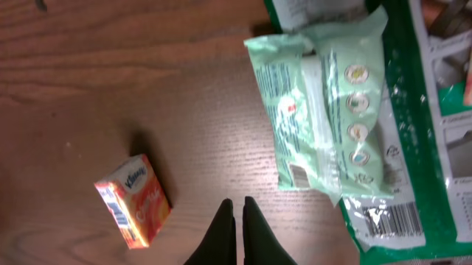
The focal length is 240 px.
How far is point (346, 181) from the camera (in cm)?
17.0
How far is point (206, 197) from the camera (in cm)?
24.5
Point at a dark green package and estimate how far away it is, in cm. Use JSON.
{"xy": [414, 227], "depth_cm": 18.2}
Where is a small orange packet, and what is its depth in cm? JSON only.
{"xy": [130, 190], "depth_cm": 21.0}
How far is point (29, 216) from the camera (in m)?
0.341
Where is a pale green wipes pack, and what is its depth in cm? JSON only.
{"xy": [320, 88], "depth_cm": 14.8}
